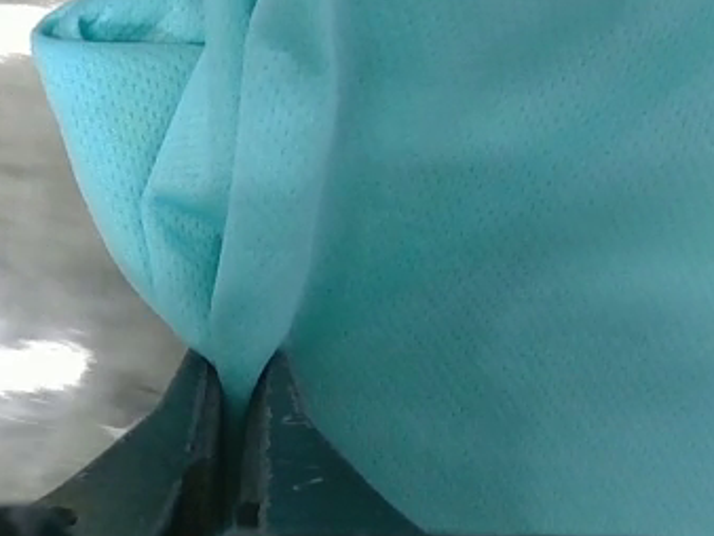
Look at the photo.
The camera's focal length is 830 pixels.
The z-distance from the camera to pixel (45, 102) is 5 in.
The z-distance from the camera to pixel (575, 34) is 5 in.
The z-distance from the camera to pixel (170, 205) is 5 in.
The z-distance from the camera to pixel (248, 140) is 5 in.
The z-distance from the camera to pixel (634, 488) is 6 in.
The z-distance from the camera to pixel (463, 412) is 6 in.
